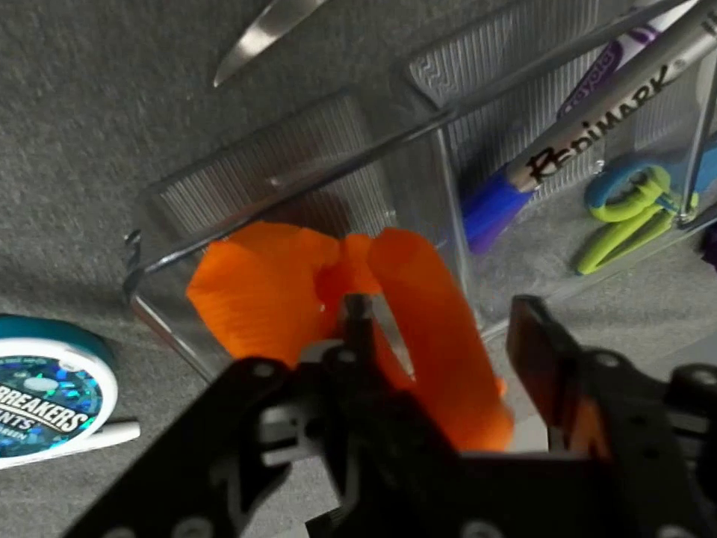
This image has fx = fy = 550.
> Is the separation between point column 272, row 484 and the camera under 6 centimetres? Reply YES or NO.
NO.
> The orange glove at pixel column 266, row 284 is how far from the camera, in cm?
16.0 centimetres.
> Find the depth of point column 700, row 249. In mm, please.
403 millimetres.
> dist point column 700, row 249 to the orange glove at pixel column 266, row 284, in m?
0.368 metres.
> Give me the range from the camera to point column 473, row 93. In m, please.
0.231 metres.
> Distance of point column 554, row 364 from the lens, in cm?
14.1 centimetres.
